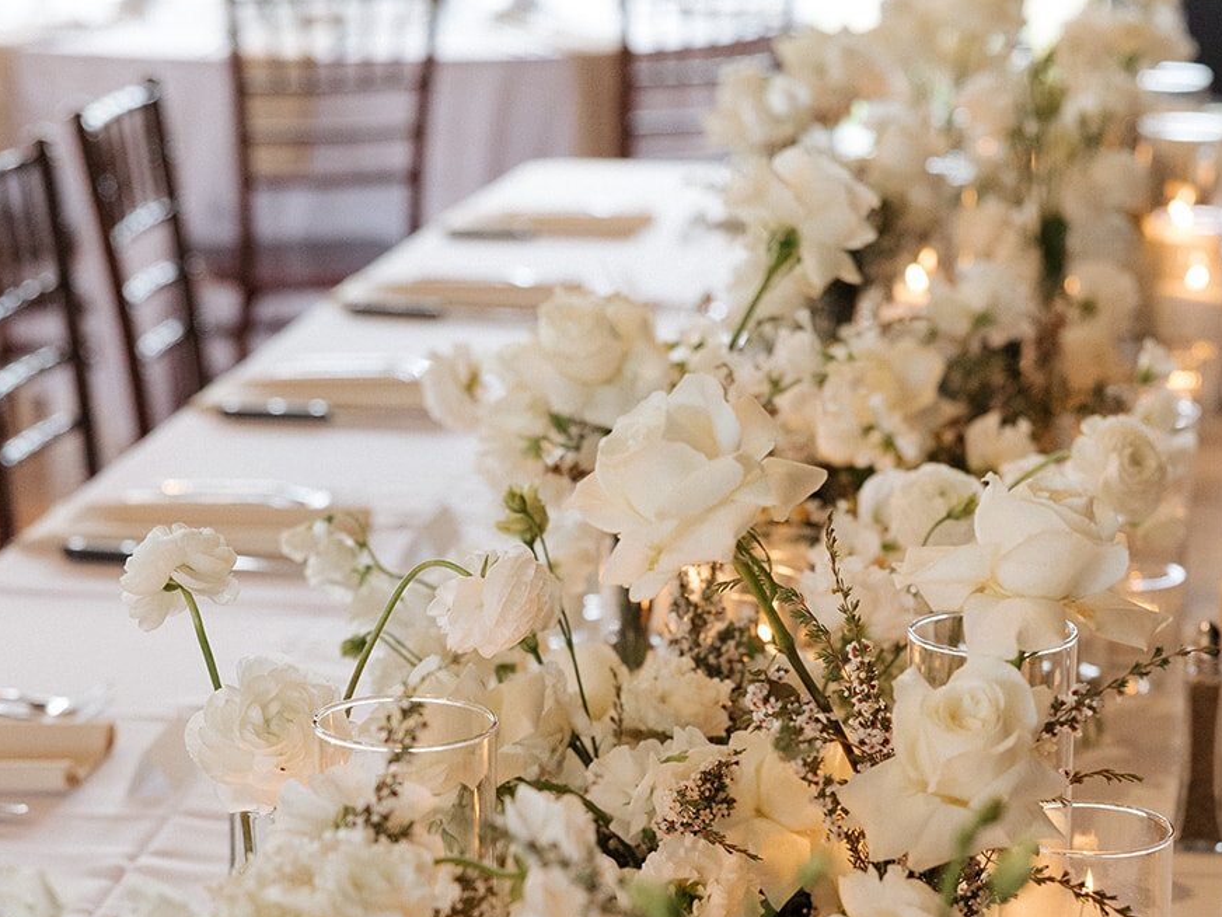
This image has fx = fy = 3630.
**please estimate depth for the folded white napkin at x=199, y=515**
2.68 m

